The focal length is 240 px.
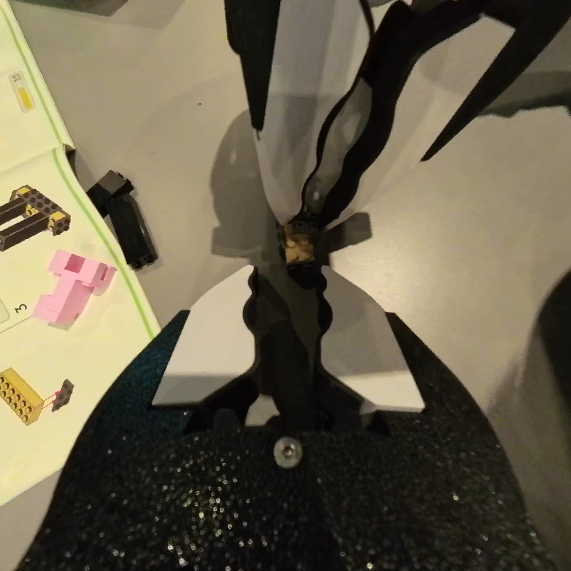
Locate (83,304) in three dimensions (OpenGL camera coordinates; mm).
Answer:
(-120, -12, -143)

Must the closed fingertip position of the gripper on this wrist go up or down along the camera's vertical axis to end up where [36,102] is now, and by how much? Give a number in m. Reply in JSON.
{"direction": "up", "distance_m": 0.132}

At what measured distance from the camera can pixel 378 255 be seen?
0.150 meters

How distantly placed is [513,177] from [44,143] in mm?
330

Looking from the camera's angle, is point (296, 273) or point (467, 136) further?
point (467, 136)

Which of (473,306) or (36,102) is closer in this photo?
(473,306)

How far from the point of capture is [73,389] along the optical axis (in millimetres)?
132

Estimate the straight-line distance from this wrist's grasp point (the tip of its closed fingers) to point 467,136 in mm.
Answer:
164

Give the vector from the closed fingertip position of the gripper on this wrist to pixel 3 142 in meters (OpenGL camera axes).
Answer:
(-0.207, 0.096, -0.032)

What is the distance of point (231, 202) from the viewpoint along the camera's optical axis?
162 millimetres

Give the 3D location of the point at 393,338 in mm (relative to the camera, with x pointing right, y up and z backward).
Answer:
(37, -18, -82)

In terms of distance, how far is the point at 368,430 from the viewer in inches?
2.62

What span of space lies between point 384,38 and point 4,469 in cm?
26.3

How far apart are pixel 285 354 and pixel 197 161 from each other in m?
0.147

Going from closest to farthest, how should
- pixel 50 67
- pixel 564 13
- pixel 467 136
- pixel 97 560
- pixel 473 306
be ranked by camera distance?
pixel 97 560, pixel 564 13, pixel 473 306, pixel 467 136, pixel 50 67

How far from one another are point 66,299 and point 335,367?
14.7 cm

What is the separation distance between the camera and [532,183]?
16.0 centimetres

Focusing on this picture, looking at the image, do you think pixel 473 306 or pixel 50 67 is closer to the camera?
pixel 473 306

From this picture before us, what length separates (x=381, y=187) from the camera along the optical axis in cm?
10.9

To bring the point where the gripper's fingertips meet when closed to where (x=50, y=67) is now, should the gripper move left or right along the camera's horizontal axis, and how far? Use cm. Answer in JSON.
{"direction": "left", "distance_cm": 19.5}

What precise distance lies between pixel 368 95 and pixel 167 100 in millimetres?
158

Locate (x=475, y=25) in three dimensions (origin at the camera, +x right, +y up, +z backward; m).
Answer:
(0.053, 0.072, -0.066)

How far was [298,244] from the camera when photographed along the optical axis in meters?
0.137

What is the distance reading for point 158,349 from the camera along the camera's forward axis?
0.077 m

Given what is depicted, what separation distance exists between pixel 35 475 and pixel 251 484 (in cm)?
15.5

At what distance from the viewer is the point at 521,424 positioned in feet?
0.406

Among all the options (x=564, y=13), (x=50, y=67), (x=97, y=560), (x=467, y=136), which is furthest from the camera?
(x=50, y=67)
